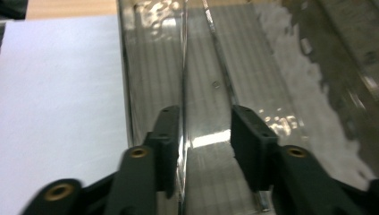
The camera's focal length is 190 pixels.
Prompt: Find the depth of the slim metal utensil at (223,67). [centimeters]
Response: 20.8 cm.

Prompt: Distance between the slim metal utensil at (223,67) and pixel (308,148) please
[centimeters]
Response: 11.4 cm.

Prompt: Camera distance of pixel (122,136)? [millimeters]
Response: 176 mm.

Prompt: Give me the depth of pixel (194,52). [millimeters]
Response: 214 mm.

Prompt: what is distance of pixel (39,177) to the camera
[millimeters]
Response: 158 mm.

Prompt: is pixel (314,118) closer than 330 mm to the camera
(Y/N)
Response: Y.

